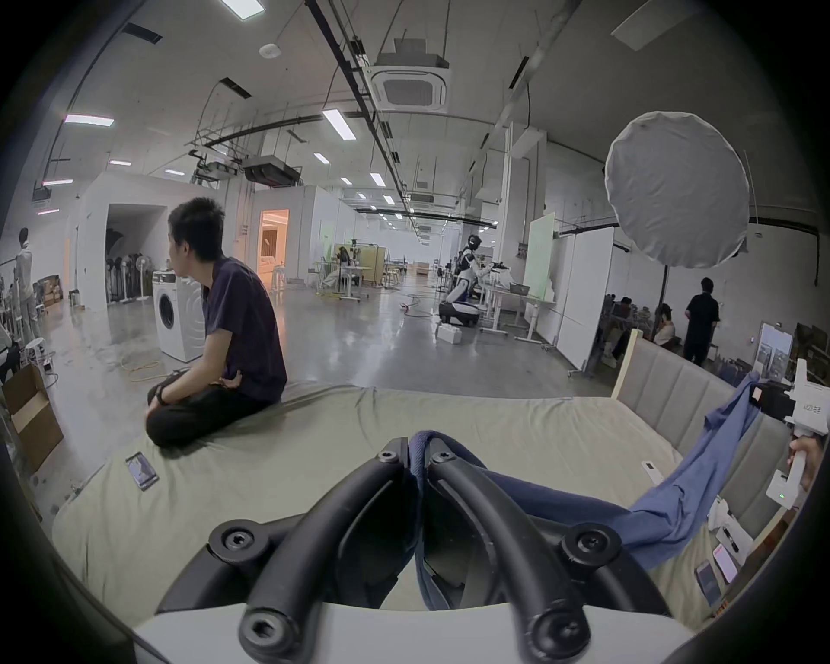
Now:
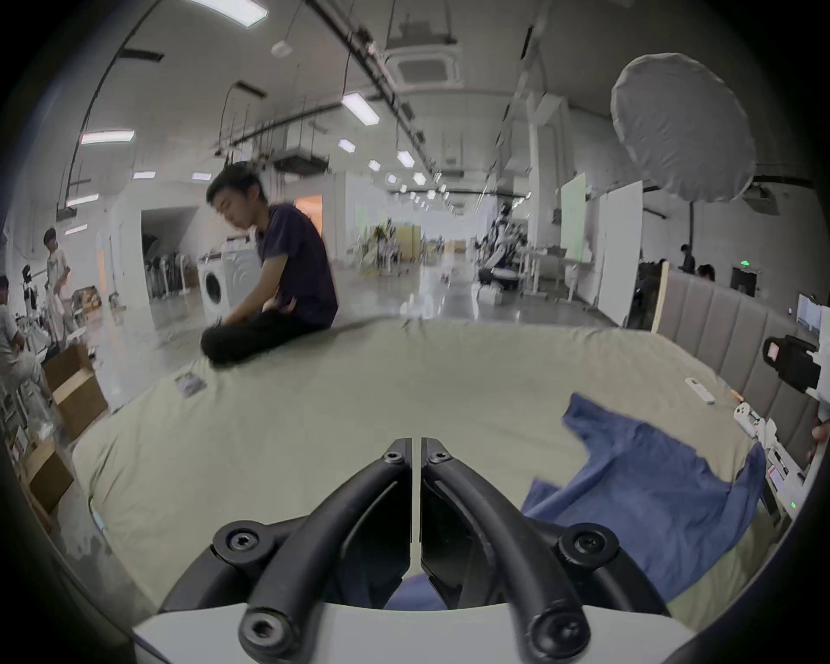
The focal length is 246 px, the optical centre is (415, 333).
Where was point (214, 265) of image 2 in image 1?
[168, 286]
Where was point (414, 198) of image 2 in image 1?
[382, 218]
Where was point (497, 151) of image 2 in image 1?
[469, 178]
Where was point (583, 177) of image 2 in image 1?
[553, 214]
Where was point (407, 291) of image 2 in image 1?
[366, 321]
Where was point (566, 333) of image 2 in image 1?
[524, 411]
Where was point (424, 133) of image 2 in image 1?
[399, 154]
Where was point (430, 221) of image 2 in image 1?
[395, 242]
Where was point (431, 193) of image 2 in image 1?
[398, 215]
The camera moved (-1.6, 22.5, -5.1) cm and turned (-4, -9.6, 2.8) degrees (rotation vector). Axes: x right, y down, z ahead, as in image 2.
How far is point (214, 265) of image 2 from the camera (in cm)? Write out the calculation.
Same point in image 1: (168, 286)
Lens distortion: too large to triangulate
Depth by eye ≈ 176.5 cm
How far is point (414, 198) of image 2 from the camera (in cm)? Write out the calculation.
Same point in image 1: (382, 218)
Lens distortion: too large to triangulate
Depth by eye ≈ 671.7 cm
